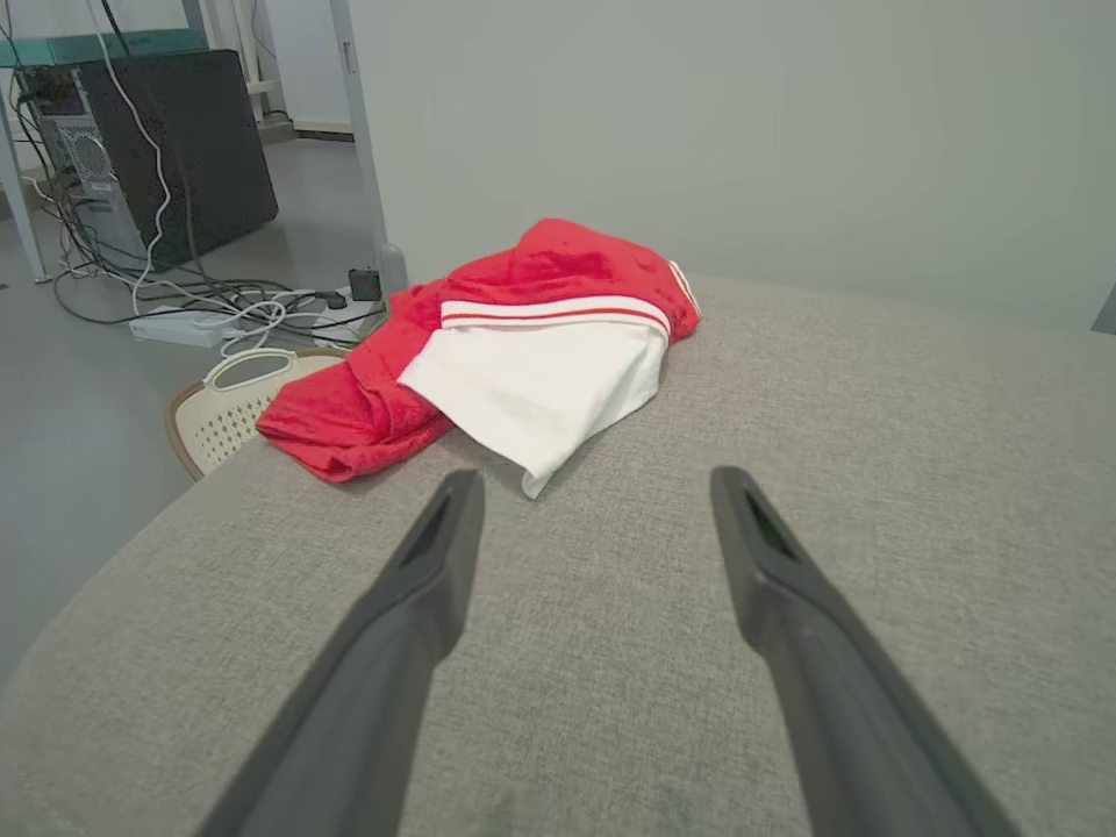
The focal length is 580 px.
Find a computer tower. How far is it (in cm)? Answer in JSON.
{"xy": [186, 85], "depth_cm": 128.2}
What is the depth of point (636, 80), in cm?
65.5
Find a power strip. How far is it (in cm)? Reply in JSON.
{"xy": [191, 327], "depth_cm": 111.4}
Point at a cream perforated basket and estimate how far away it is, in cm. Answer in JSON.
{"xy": [212, 410], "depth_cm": 72.2}
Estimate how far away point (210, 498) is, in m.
0.261
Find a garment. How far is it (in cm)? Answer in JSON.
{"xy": [516, 347], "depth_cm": 28.7}
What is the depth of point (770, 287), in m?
0.453
